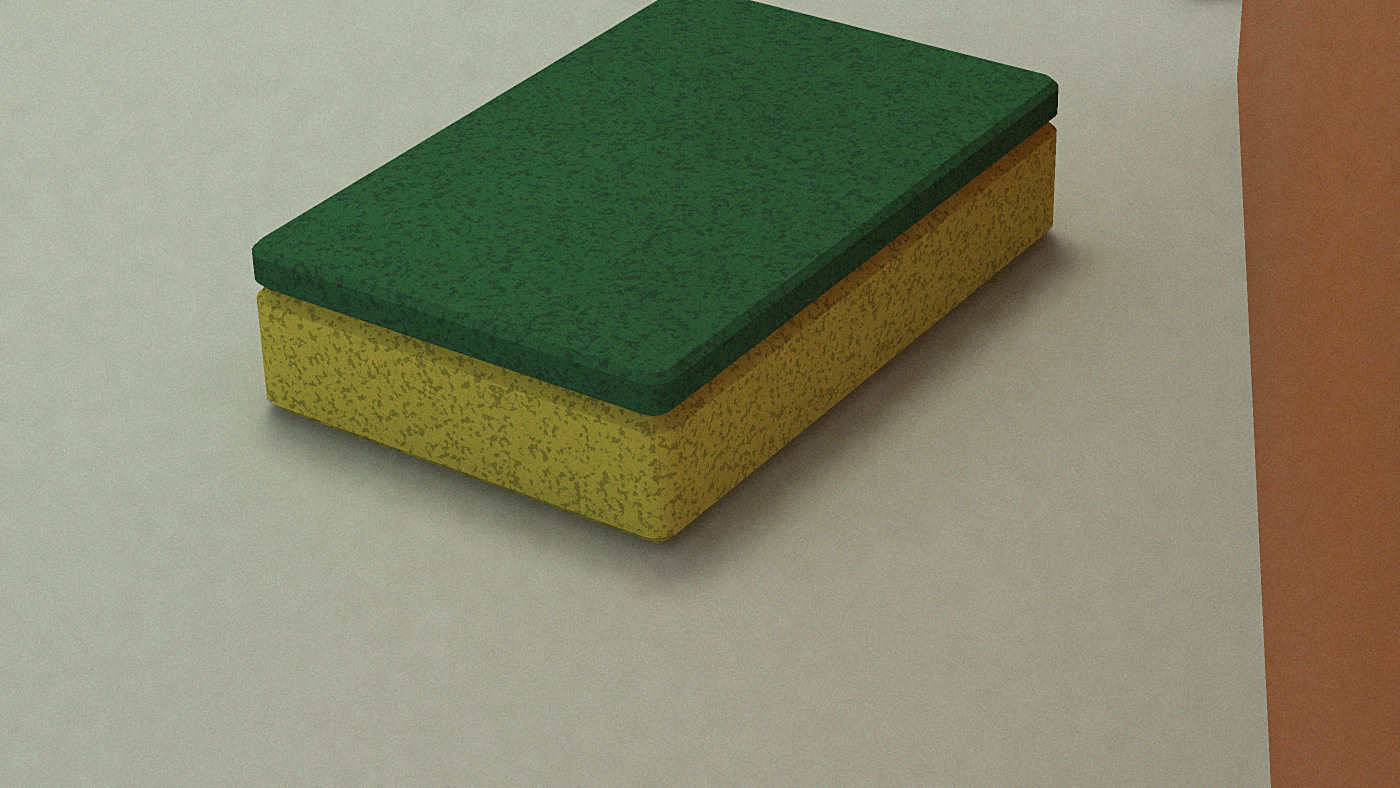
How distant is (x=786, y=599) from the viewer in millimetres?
389

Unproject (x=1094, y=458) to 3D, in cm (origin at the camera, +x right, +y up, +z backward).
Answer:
(5.1, -0.8, -41.5)

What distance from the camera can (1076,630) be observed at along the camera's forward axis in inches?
15.04

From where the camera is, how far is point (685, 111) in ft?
1.48

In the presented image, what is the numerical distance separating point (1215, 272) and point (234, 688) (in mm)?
162

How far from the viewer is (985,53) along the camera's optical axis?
0.53m

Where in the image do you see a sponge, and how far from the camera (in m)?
(657,255), 0.413 m

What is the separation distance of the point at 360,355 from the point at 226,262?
6.1 centimetres

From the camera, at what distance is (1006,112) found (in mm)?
447

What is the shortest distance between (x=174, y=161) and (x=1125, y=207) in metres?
0.15

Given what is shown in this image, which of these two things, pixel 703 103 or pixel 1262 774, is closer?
pixel 1262 774

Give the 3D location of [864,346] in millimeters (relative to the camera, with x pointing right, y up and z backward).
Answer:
(22, 6, -427)

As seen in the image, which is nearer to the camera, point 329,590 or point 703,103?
point 329,590

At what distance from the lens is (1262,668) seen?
0.38 m

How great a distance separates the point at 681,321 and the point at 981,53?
144 millimetres

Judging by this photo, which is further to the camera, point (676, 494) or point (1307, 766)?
point (676, 494)

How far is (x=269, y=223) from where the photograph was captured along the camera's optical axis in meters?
0.48

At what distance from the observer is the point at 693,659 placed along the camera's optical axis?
1.241 ft
